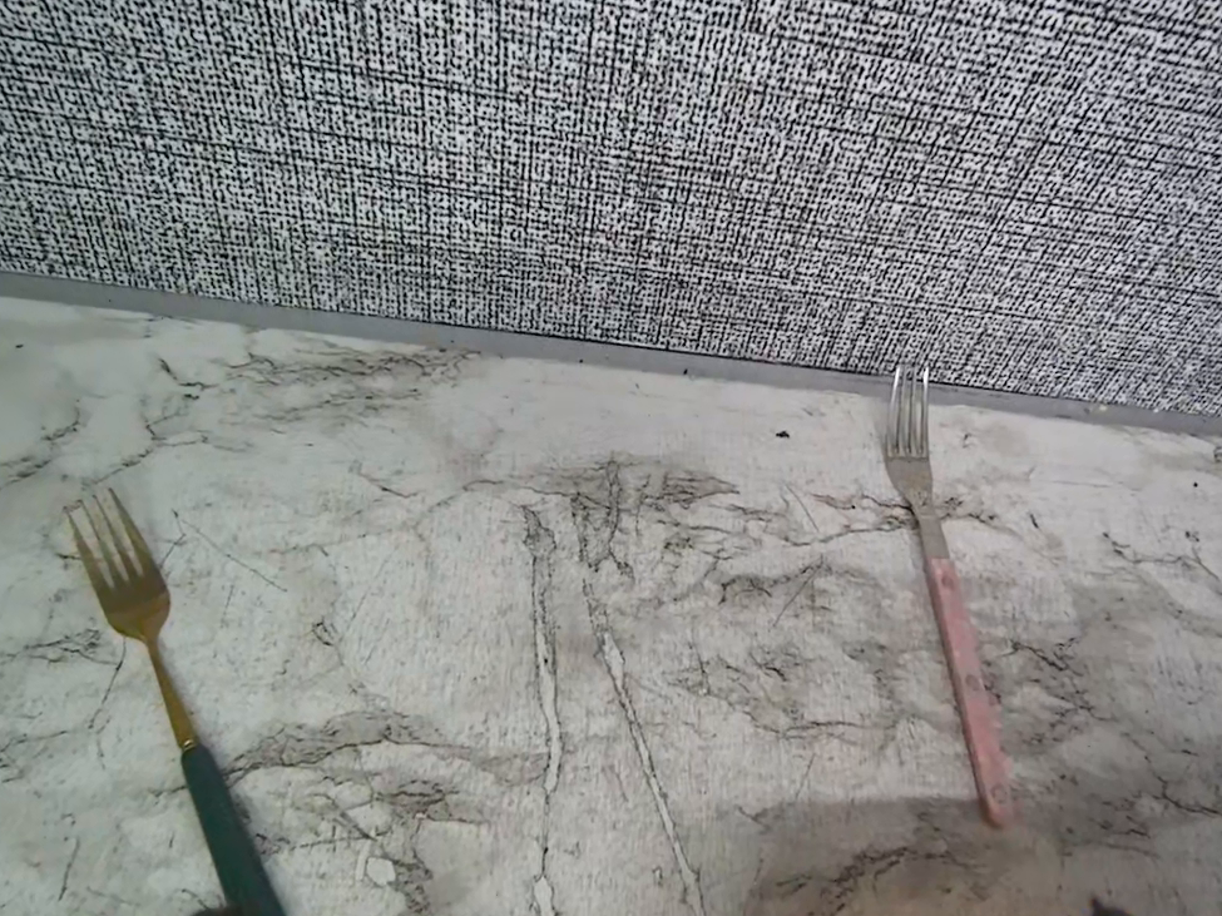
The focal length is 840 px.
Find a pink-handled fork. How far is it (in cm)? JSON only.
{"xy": [911, 386], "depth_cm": 46.1}
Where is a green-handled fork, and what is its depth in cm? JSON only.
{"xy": [127, 574], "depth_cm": 34.5}
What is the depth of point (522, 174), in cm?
39.9
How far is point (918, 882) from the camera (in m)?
0.34
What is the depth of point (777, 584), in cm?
39.6
